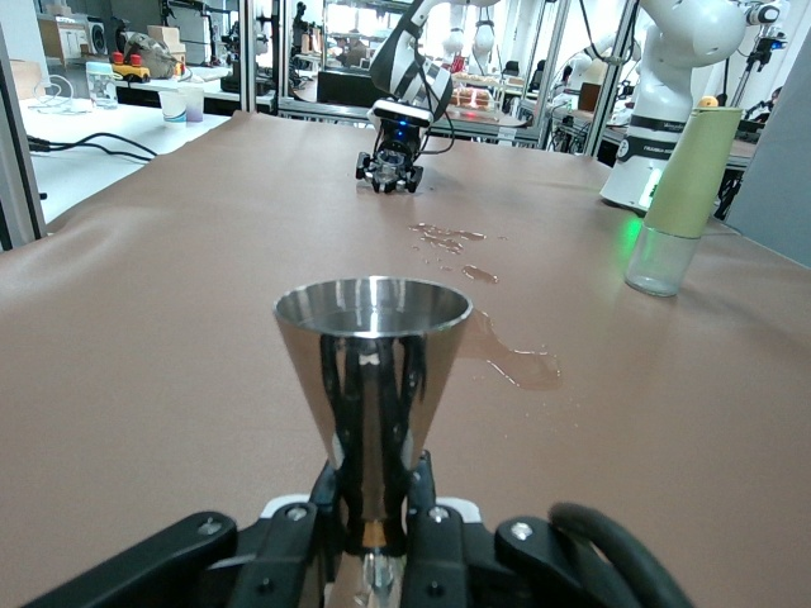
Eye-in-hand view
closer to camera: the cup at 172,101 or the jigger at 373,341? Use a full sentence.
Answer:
Looking at the cup at 172,101 and the jigger at 373,341, the camera sits closer to the jigger.
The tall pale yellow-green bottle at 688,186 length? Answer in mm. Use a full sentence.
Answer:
Measured end to end, the tall pale yellow-green bottle at 688,186 is approximately 233 millimetres.
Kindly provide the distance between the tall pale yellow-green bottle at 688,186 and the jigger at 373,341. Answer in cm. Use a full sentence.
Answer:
As the crow flies, the tall pale yellow-green bottle at 688,186 to the jigger at 373,341 is 62.4 centimetres.
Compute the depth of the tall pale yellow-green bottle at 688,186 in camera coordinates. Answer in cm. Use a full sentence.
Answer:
From the lens, the tall pale yellow-green bottle at 688,186 is about 59.1 centimetres away.
